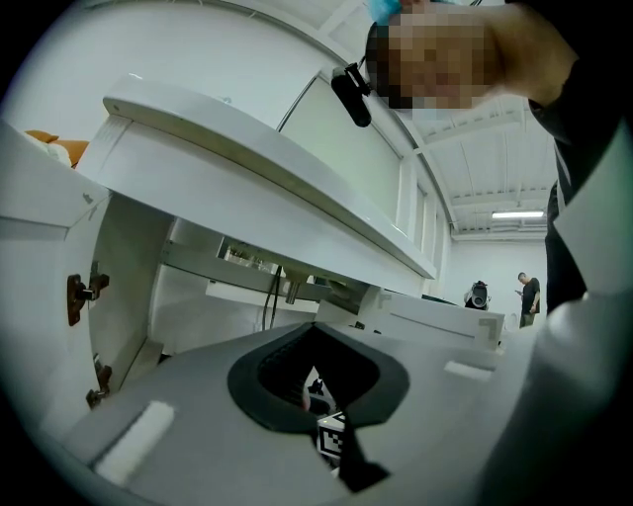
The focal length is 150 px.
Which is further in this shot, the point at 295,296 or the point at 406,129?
the point at 406,129

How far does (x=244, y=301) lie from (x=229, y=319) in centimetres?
10.7

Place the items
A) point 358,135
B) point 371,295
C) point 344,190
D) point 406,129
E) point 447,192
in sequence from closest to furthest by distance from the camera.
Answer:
point 344,190 → point 371,295 → point 358,135 → point 406,129 → point 447,192

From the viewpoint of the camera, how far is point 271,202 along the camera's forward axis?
0.186 meters

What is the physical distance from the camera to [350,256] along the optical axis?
275 mm

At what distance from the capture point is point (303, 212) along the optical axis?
21.3 centimetres

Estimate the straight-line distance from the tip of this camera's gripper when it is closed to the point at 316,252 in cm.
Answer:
13.2

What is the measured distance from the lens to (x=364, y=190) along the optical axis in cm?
124.7

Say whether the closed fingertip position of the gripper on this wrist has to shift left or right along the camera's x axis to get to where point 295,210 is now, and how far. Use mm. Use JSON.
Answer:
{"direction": "left", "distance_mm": 32}

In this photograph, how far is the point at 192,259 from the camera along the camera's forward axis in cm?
45.2

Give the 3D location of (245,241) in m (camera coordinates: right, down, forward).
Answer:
(-0.082, -0.010, 0.174)

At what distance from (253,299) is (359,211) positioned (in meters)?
0.593

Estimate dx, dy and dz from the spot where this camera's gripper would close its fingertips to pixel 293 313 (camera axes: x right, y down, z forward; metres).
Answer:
(-0.108, 0.282, 0.627)

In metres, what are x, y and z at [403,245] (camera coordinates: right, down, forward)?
(0.215, -0.010, 0.323)

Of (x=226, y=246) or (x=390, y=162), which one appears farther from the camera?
(x=390, y=162)

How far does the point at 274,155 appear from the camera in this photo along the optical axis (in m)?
0.149

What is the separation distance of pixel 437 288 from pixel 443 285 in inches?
21.88

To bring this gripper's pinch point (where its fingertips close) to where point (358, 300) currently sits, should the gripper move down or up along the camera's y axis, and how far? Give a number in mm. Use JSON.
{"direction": "down", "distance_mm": 108}

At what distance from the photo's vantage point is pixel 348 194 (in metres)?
0.213

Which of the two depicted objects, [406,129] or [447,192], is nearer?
[406,129]

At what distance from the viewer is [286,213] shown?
19.9 centimetres

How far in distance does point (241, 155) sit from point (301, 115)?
112.2 cm

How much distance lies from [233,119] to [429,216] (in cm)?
315.3

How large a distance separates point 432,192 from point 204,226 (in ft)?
11.330

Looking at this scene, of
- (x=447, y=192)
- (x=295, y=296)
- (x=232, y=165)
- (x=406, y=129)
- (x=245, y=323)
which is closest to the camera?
(x=232, y=165)

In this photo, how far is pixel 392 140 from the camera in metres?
1.642

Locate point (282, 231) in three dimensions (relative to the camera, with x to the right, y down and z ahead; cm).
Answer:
(-4.1, -2.4, 19.9)
